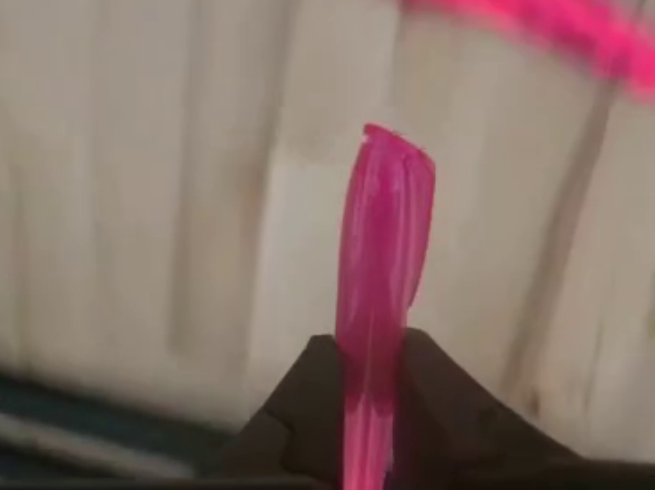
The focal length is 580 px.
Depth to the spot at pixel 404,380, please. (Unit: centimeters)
8.3
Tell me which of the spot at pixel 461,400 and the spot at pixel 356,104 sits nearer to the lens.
spot at pixel 461,400
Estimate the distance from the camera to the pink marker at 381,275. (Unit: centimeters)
9.1
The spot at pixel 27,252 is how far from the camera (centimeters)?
31.3
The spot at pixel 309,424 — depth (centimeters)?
6.8
